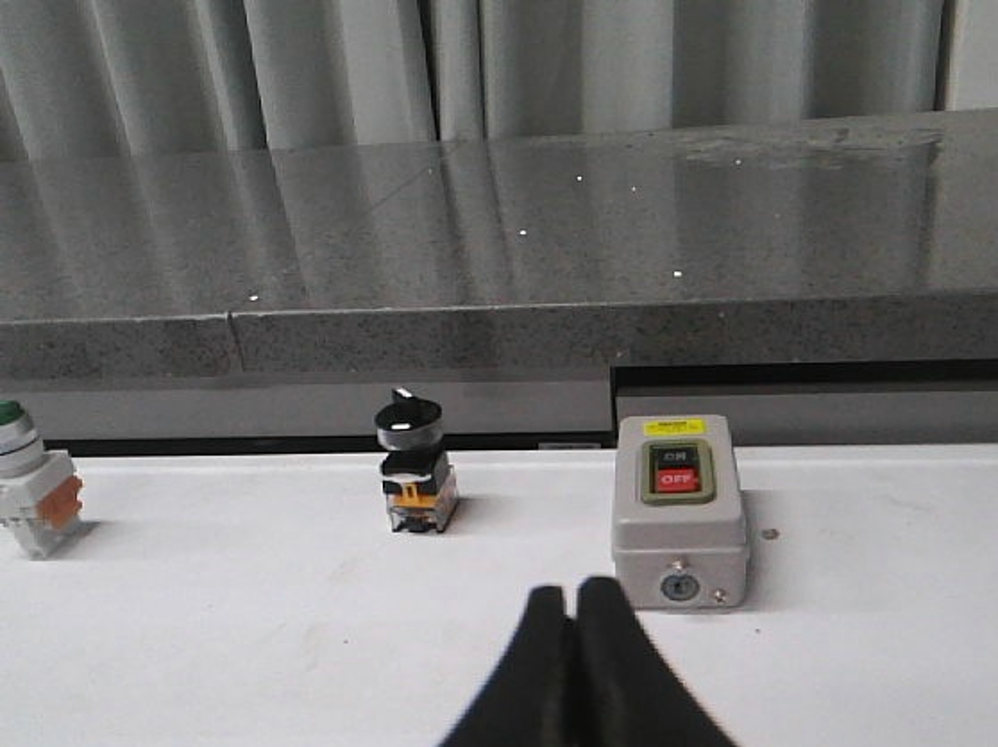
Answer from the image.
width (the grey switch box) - 5.5 cm.
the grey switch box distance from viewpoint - 38.4 cm.
